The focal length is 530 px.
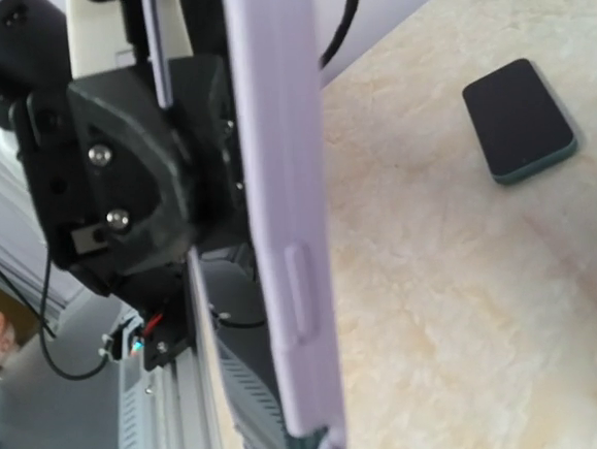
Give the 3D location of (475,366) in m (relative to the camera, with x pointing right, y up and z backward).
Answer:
(0.111, -0.089, -0.314)

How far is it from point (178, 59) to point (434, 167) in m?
0.335

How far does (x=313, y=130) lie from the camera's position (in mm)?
70

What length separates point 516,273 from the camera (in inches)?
13.31

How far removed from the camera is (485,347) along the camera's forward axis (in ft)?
1.044

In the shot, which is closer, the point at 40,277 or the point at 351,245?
the point at 351,245

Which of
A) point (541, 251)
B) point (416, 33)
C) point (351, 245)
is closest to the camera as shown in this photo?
point (541, 251)

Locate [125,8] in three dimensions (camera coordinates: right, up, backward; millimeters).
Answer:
(-60, 75, -170)

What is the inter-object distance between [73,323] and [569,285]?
0.689 m

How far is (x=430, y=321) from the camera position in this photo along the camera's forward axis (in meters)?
0.359

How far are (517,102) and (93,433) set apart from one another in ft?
1.778

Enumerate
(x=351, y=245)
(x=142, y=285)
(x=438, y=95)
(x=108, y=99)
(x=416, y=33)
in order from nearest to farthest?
1. (x=108, y=99)
2. (x=351, y=245)
3. (x=438, y=95)
4. (x=142, y=285)
5. (x=416, y=33)

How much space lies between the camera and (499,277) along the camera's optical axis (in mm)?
345

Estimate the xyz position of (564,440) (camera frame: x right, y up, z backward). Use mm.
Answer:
(142, -114, -251)

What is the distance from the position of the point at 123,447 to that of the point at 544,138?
1.561 feet

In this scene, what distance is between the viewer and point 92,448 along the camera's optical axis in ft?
1.697

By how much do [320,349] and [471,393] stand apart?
25.7cm

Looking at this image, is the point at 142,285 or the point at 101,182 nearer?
the point at 101,182

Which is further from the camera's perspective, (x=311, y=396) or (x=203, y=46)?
(x=203, y=46)

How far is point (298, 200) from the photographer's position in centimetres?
7.3

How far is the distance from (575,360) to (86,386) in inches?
21.78

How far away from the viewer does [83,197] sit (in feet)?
0.574

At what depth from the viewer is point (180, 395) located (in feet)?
1.587
